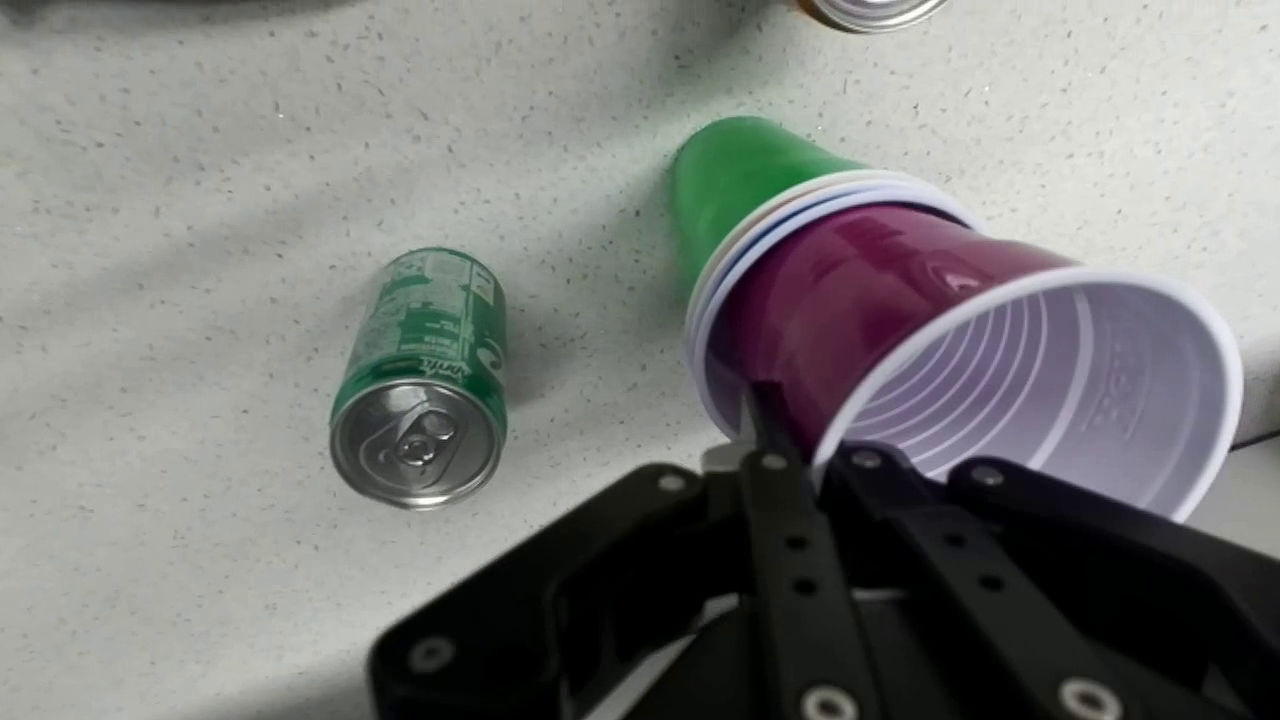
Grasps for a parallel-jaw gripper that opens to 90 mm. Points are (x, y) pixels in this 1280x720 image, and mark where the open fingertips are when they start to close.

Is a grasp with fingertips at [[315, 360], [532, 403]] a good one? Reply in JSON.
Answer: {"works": true}

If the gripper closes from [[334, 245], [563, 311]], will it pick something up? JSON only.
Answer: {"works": false, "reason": "misses"}

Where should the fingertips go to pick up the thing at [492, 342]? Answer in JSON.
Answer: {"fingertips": [[309, 379], [533, 413]]}

